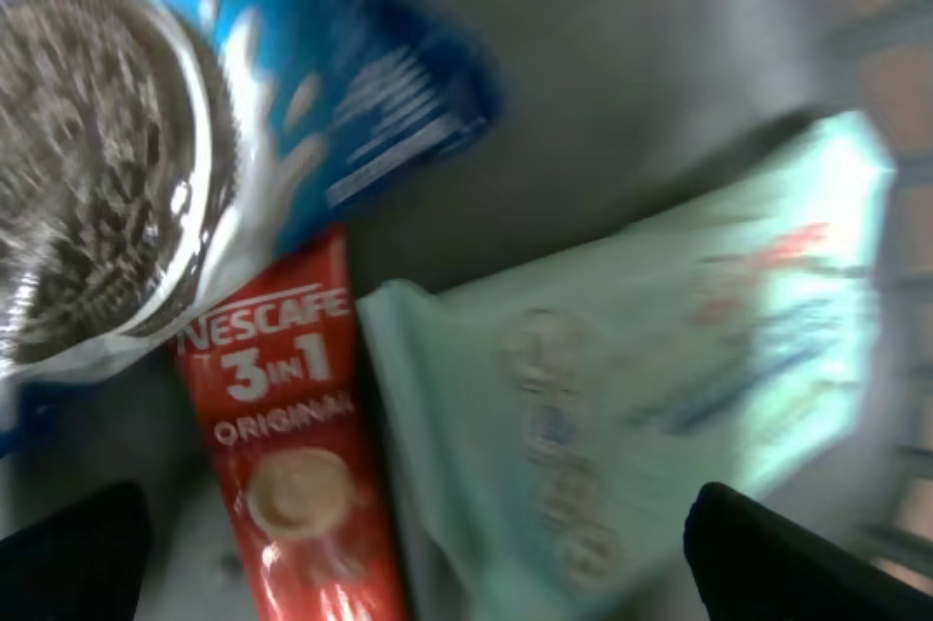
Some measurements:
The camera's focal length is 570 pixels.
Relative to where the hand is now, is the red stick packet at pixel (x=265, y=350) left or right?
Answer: Going by the photo, left.
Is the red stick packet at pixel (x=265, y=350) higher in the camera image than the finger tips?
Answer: Yes.
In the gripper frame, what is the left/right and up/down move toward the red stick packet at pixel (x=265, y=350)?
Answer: Move the gripper 1.0 inches to the left and 1.0 inches up.
